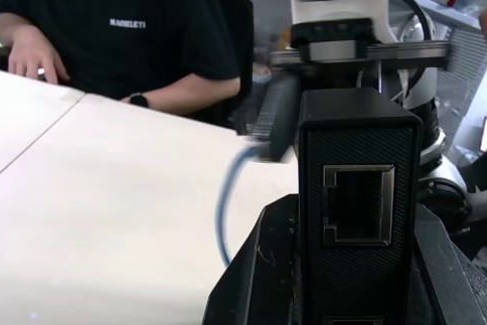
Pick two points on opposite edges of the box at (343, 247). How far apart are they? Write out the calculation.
Real size ≈ 2.0 cm
Opposite edges: (301, 247), (412, 247)
Size in pixels = 412 - 301 = 111 px
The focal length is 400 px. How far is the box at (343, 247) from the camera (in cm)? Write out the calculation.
Depth = focal length * real size / size in pixels = 400 * 2.0 / 111 = 7.2 cm
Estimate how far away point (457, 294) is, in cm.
6.2
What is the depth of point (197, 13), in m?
0.87
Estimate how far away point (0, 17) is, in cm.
85.6
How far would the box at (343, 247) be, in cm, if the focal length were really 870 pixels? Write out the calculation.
Depth = focal length * real size / size in pixels = 870 * 2.0 / 111 = 15.7 cm
